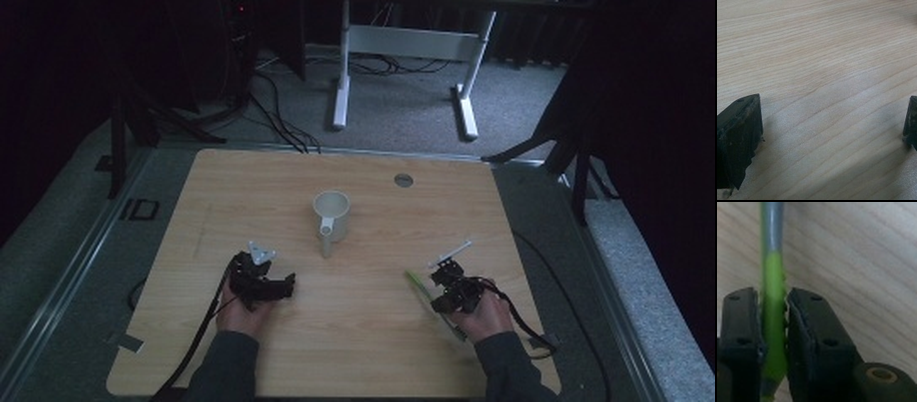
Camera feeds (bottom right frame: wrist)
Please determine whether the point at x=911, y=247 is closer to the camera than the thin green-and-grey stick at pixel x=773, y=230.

no

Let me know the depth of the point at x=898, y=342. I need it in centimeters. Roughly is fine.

~14 cm

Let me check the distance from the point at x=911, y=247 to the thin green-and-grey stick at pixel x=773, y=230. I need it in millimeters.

~64 mm

